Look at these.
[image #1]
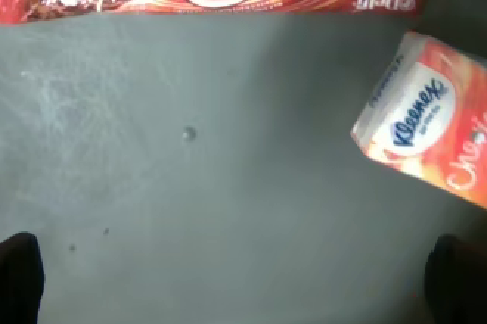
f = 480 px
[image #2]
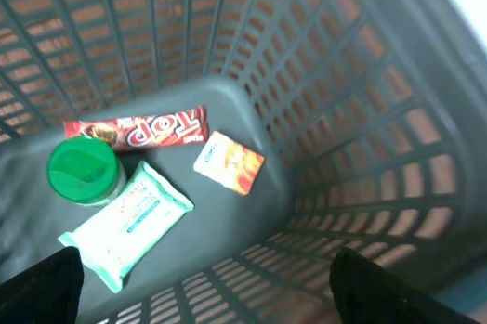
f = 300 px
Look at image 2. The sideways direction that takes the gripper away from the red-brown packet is right.
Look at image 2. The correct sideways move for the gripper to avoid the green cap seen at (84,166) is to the right.
